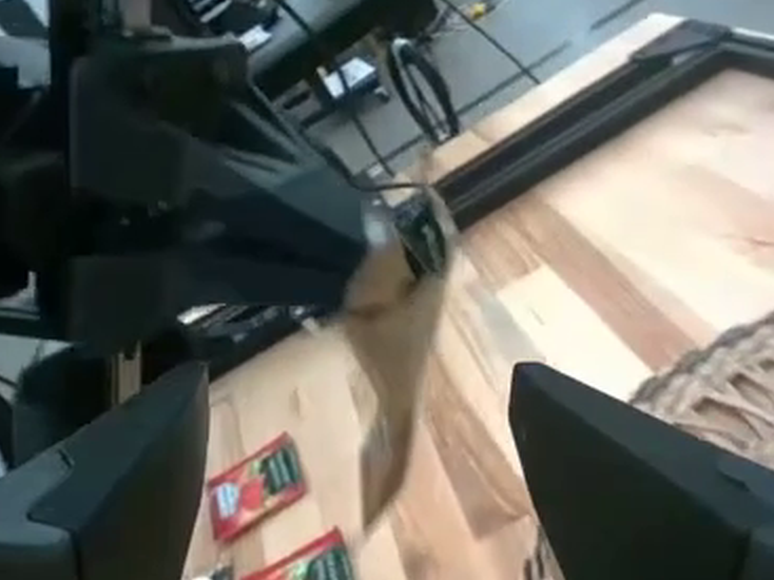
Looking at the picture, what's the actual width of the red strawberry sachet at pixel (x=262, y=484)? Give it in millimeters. 75 millimeters or so.
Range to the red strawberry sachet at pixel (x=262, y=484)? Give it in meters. Roughly 0.490 meters from the viewpoint.
